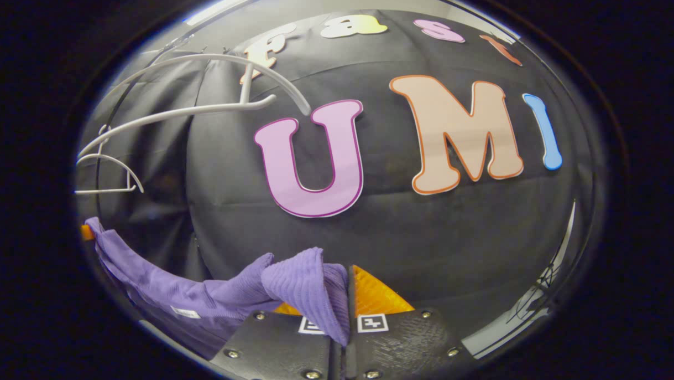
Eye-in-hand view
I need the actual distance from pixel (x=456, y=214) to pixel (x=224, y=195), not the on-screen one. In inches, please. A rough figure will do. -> 23
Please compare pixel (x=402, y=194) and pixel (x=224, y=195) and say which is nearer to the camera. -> pixel (x=402, y=194)
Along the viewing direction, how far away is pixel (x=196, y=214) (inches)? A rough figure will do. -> 18
